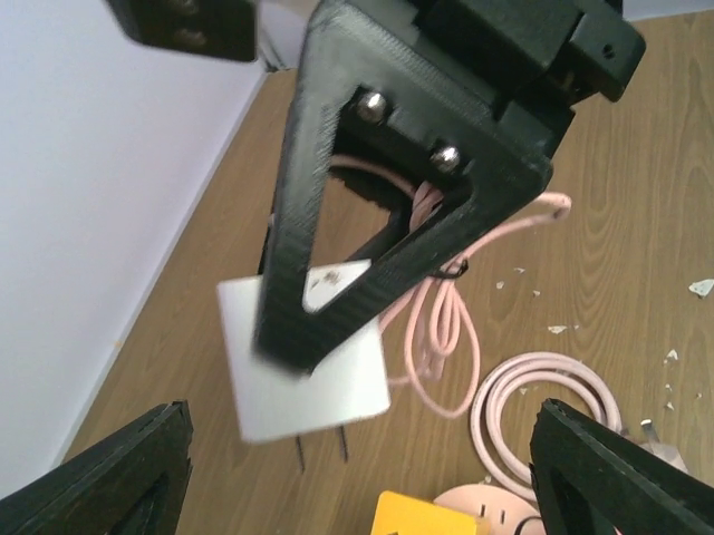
the spot at pixel (383, 506) distance to camera (centimeters)	26.1
lens-to-spot at pixel (21, 213) distance (centimeters)	45.1
the spot at pixel (278, 281) z distance from camera (centimeters)	10.4
